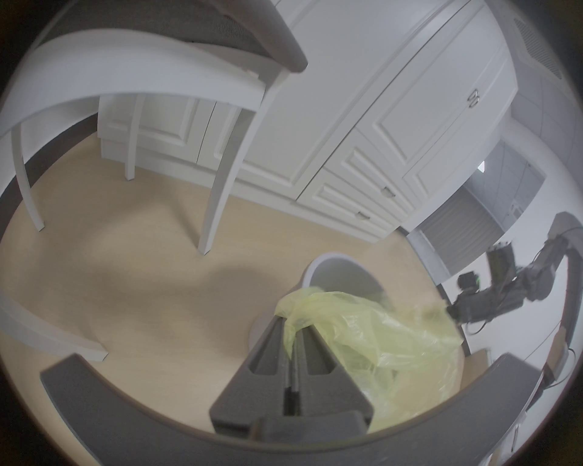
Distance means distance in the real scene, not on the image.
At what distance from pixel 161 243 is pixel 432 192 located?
1.313 meters

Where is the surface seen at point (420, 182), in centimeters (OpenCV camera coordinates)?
(70.2, -28.1, 68.3)

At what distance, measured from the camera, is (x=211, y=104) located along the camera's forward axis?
32.5 centimetres

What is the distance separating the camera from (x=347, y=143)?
0.487 m

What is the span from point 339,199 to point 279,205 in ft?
0.888

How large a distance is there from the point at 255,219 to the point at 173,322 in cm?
41.4

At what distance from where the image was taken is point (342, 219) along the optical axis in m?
0.806

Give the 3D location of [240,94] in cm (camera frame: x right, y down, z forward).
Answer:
(-5.2, -14.5, 12.6)

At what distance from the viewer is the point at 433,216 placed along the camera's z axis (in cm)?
470.3

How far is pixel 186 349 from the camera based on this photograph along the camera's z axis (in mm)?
221

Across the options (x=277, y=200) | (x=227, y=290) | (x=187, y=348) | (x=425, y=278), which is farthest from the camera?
(x=425, y=278)

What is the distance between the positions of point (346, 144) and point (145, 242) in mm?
668

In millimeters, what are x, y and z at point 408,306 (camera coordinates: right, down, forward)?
(766, 477, 819)

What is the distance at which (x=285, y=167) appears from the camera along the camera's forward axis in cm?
52.9

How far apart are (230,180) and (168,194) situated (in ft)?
1.087

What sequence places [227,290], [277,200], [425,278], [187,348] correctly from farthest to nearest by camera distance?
[425,278], [277,200], [227,290], [187,348]

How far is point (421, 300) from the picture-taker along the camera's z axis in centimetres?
103.0

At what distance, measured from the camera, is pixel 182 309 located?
10.36 inches

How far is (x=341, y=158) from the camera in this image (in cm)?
53.2

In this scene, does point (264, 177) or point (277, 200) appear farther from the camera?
point (277, 200)

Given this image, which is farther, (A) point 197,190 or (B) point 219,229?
(A) point 197,190

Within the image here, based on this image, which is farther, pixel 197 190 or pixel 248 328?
pixel 197 190

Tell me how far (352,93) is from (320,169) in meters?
0.282
